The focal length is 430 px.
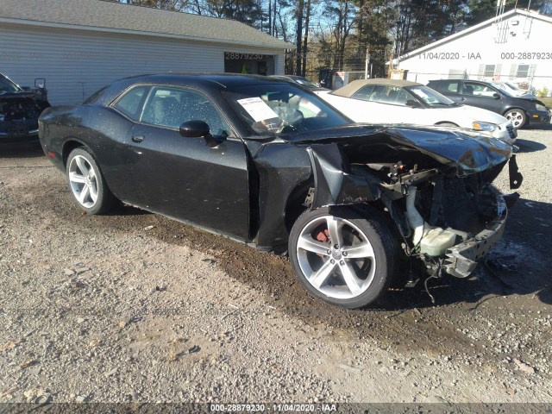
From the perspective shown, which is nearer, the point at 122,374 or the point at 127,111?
the point at 122,374

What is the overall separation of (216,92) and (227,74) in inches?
27.9

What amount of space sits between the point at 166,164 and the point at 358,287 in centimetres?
202

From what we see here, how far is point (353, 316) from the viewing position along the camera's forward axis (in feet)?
10.2

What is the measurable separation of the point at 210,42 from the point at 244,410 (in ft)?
67.9

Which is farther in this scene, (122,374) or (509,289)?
(509,289)

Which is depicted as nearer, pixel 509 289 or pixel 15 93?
pixel 509 289

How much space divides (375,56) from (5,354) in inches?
1750

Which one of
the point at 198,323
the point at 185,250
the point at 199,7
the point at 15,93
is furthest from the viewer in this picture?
the point at 199,7

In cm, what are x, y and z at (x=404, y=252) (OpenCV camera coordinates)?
(92, 32, 307)

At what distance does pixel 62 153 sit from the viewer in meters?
5.09

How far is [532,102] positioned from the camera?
13.5m

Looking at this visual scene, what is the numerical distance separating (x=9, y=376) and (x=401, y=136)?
2.87 m

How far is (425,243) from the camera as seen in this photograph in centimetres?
293

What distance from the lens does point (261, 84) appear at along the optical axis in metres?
4.21

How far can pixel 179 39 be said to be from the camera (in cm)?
1898

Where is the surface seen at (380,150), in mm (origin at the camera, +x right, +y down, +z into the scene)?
(842, -454, 3469)

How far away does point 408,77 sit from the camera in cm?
3316

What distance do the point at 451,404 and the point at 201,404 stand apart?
1331mm

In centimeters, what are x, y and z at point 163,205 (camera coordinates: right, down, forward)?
(-108, -1, 413)

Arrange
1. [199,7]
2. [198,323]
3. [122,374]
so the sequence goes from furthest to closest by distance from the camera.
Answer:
1. [199,7]
2. [198,323]
3. [122,374]

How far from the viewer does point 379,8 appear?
140ft

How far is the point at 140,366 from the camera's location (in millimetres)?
2547
